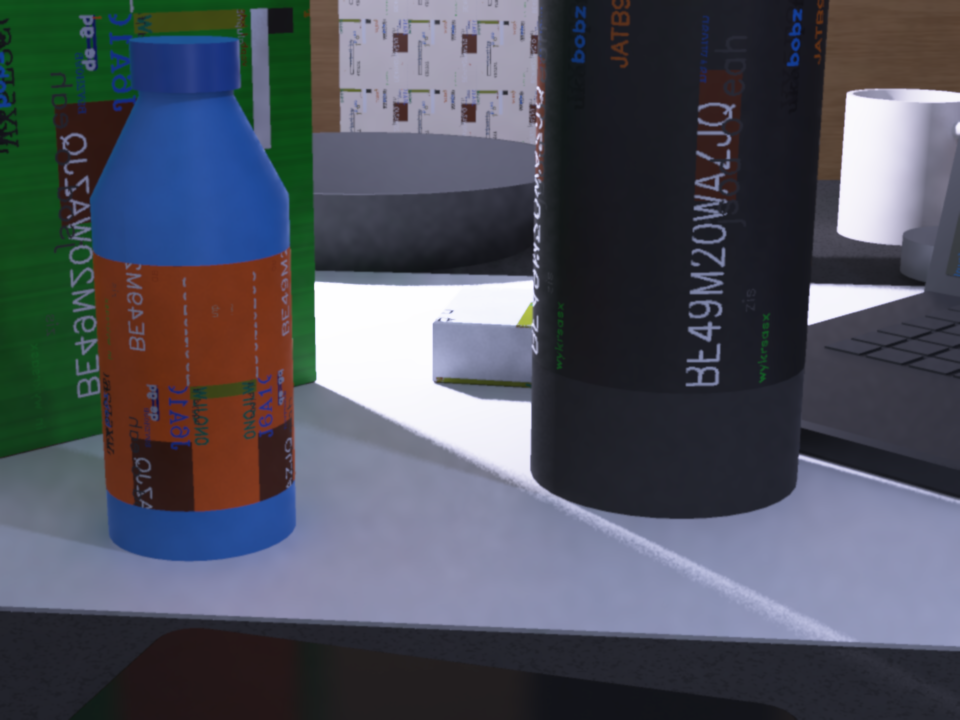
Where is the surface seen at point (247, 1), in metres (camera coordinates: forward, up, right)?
(0.569, 0.128, -0.083)

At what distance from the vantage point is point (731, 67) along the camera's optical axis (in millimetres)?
453

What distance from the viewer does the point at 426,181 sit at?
1.006 m

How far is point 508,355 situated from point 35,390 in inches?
7.10

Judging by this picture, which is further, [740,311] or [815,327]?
[815,327]

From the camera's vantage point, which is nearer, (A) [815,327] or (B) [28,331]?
(B) [28,331]

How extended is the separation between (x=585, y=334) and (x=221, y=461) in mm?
116

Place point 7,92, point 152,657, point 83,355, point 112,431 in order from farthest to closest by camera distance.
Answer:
point 83,355 > point 7,92 > point 112,431 > point 152,657

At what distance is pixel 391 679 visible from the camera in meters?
0.369

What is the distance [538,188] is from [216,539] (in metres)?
0.146

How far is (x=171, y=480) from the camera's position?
44.7 centimetres

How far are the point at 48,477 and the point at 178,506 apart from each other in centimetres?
9.0

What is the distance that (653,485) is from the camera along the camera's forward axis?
1.596 feet

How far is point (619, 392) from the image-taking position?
0.482 metres

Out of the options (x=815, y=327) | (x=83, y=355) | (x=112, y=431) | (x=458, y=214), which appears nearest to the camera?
(x=112, y=431)

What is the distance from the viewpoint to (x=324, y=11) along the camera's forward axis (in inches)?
107.54

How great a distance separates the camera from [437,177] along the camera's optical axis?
39.54 inches

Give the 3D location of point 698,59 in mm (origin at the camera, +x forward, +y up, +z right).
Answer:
(452, 85, 62)

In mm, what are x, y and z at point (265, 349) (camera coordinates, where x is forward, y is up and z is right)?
(448, 3, -60)

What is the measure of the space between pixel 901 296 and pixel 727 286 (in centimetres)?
33.8

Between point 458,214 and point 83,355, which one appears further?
point 458,214

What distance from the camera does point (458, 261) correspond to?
83.9 centimetres
